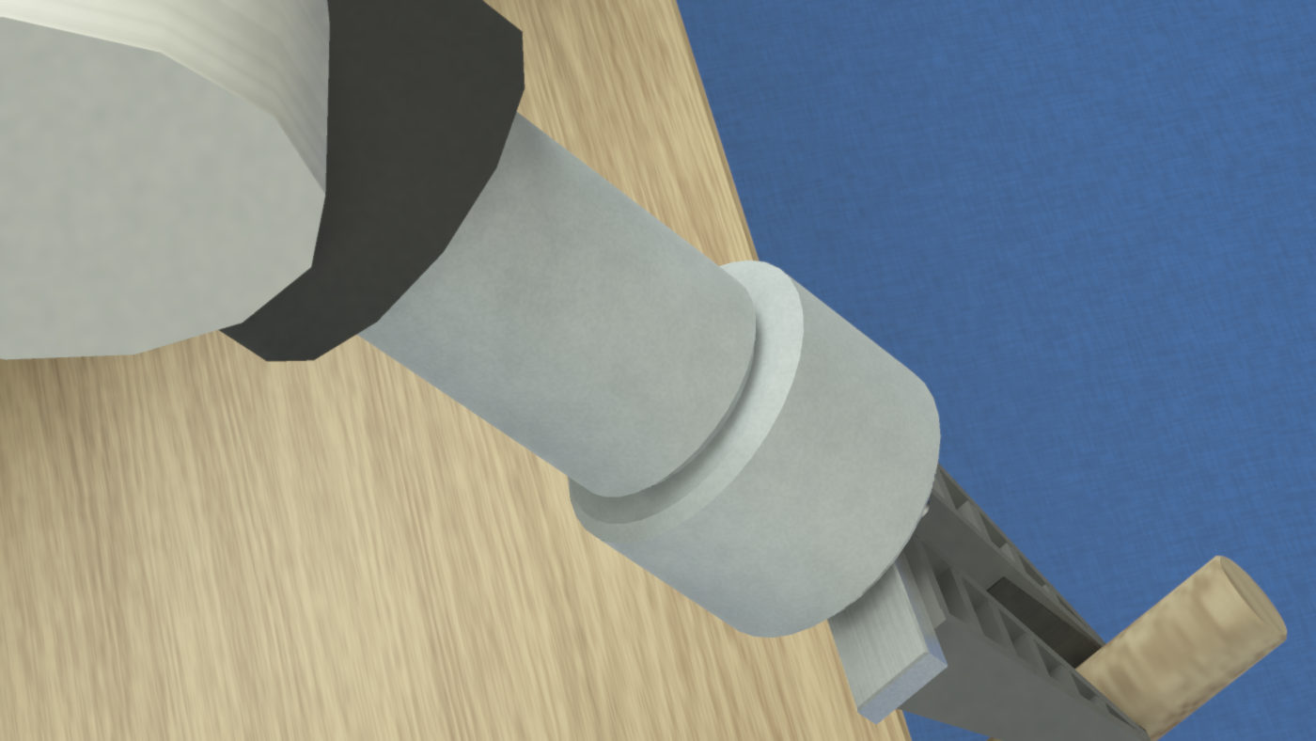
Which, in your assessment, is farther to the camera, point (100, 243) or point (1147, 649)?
point (1147, 649)

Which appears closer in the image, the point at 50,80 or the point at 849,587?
the point at 50,80

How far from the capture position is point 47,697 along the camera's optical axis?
637 millimetres

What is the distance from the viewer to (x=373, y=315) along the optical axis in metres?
0.39

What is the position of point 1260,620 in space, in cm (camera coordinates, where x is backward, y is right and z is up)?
(-49.8, 11.9, -4.9)

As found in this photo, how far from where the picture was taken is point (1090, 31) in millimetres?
1616

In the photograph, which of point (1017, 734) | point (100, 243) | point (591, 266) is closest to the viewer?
point (100, 243)

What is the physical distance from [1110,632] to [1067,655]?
915 mm

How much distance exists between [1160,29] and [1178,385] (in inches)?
10.15

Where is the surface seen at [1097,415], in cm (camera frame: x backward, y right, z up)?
(-148.4, 25.8, -2.6)

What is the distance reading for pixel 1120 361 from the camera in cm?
150.1

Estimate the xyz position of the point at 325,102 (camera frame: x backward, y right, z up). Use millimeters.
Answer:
(-365, -48, 39)

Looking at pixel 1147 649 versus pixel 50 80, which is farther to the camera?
pixel 1147 649

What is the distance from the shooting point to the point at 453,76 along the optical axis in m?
0.39

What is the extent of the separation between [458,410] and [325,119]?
1.040ft

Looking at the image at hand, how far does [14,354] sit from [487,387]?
0.08 m

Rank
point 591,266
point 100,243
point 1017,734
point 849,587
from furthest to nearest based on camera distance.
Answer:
point 1017,734
point 849,587
point 591,266
point 100,243

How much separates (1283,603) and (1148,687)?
95.9cm

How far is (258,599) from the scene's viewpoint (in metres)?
0.65

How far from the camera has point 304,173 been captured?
1.158 feet

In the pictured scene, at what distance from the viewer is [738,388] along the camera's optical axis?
43.2cm

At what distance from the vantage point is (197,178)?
353 millimetres

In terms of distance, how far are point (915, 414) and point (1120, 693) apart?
3.62 inches
